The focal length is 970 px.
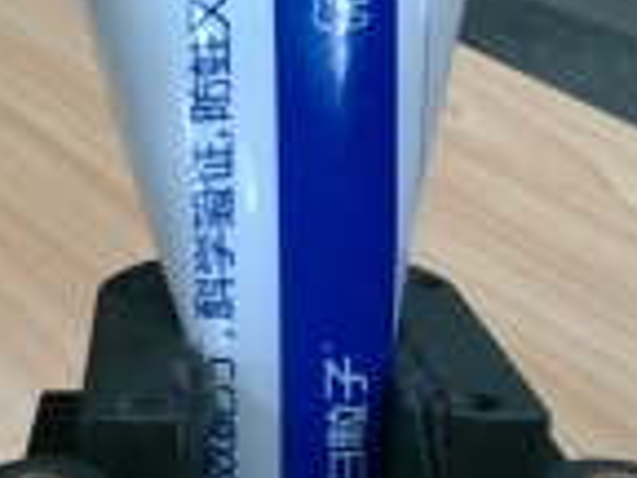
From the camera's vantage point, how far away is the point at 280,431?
0.07 m

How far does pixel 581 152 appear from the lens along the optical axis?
385 mm

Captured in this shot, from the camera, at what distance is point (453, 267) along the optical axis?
0.34m

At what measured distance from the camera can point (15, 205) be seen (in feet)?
1.13

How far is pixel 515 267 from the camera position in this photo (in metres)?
0.34

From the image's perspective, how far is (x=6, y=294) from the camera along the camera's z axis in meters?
0.32

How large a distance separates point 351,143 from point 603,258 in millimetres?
288

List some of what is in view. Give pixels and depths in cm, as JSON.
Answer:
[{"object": "tube", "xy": [289, 196], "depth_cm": 7.3}]

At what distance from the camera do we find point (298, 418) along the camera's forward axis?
7.5cm

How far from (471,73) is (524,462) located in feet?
1.16

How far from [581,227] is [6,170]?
21.2 centimetres

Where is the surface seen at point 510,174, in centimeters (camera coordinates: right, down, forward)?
(7.0, -2.3, 37.3)

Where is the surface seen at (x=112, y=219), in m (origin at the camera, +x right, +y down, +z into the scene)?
(-0.075, -0.007, 0.342)

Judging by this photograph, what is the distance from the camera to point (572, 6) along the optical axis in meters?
1.56

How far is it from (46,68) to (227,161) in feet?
1.16
